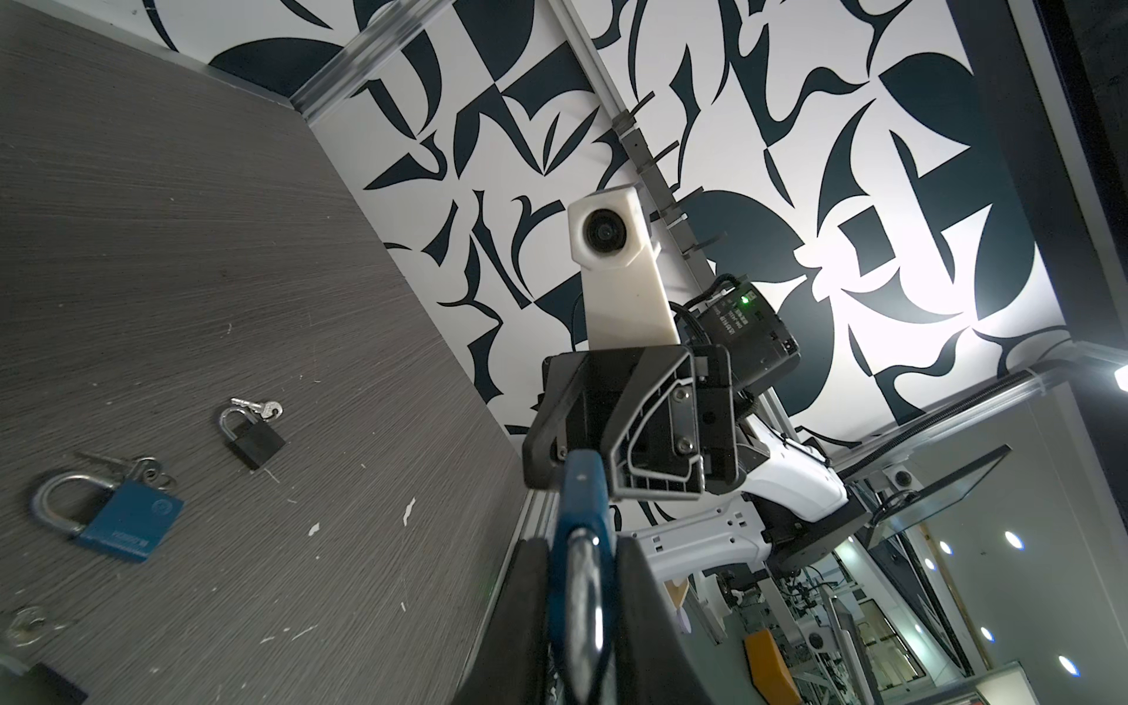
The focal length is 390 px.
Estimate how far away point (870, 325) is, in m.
0.687
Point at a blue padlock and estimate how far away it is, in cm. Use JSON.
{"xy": [127, 530], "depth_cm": 23.9}
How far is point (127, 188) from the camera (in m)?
0.346
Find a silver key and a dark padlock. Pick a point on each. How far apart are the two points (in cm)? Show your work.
Silver key: pixel (268, 409), depth ~ 35.8 cm
Dark padlock: pixel (256, 442), depth ~ 33.0 cm
Gap in the image plane ~ 2.4 cm
Depth gap = 35.8 - 33.0 = 2.8 cm
Straight-line distance = sqrt(gap in the image plane**2 + depth gap**2) = sqrt(2.4**2 + 2.8**2) = 3.7 cm
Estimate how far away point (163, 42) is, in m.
0.477
